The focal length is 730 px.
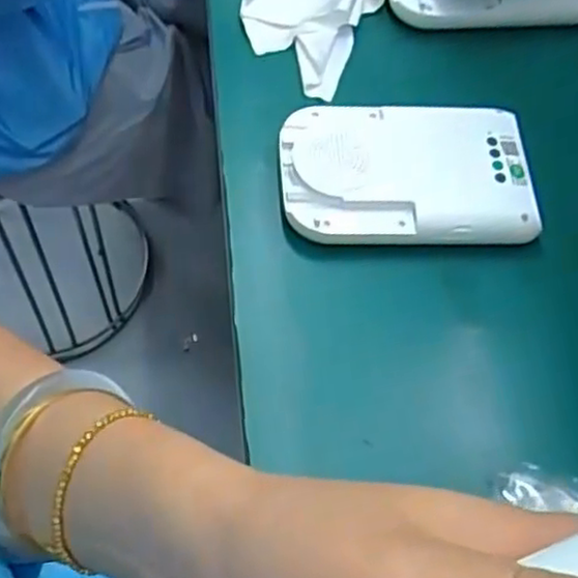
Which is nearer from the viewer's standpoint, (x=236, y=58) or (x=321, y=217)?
(x=321, y=217)

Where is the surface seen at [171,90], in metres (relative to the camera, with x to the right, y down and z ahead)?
(-0.126, -0.212, 0.794)

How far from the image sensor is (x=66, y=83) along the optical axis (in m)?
0.689

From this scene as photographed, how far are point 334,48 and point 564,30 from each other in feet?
0.577

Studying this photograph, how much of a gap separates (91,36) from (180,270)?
572 millimetres

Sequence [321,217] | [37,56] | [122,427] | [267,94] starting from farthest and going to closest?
[37,56]
[267,94]
[321,217]
[122,427]

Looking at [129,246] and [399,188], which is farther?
[129,246]

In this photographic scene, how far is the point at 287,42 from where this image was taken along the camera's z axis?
20.03 inches

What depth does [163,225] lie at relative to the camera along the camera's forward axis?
4.006 feet

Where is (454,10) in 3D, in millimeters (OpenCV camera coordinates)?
(114, -192, 517)

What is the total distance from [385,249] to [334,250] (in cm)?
3.1

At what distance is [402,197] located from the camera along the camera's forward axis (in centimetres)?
43.3

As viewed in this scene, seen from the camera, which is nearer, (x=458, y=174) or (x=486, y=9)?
(x=458, y=174)

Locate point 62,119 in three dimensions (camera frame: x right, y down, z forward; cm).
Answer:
(-21.6, -16.1, 70.7)

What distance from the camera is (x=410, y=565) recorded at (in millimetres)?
155

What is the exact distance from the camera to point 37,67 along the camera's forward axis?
67.2cm

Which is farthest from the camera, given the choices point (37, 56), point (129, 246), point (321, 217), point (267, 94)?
point (129, 246)

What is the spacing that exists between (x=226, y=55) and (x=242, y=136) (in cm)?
7.4

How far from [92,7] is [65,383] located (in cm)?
57.4

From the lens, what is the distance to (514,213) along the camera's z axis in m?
0.431

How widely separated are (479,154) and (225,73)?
18.1 cm

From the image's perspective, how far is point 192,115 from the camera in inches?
33.23

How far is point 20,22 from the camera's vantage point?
0.639 m
